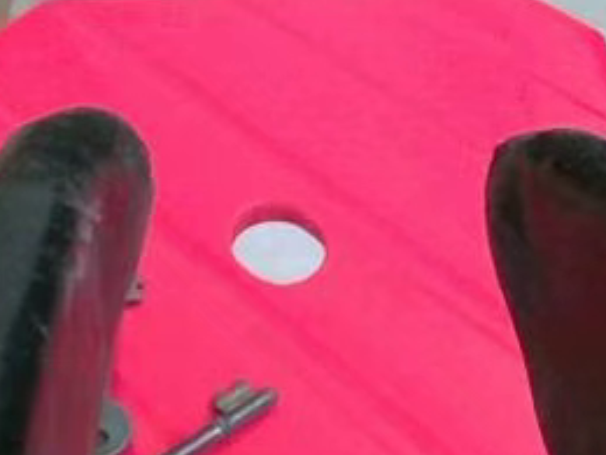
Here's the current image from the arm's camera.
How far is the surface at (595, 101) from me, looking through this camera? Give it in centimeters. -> The depth is 34.1 centimeters.
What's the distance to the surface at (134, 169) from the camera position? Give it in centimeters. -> 9.1 centimeters or so.
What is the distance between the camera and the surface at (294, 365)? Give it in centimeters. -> That's 27.9 centimeters.
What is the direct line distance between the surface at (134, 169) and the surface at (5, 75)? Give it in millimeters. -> About 295 millimeters, straight-line.
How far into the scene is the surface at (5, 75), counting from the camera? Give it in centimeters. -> Maybe 36.3 centimeters.
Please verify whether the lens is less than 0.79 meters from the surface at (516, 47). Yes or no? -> yes
